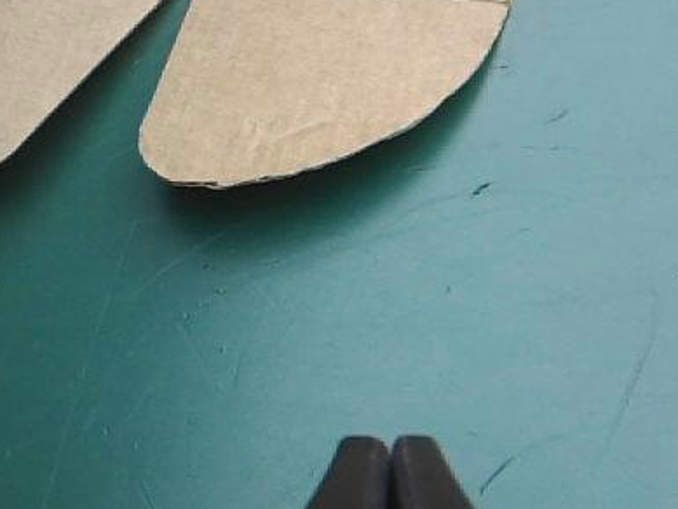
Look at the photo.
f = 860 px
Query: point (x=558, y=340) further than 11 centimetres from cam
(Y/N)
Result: Y
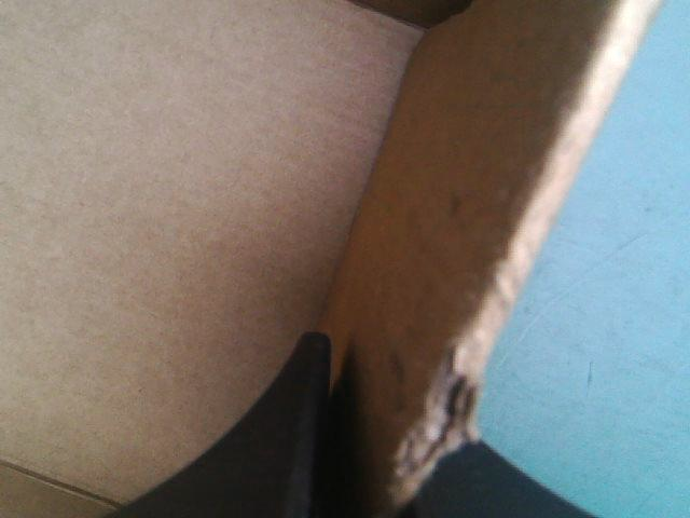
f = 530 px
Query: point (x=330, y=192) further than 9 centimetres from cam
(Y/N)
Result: Y
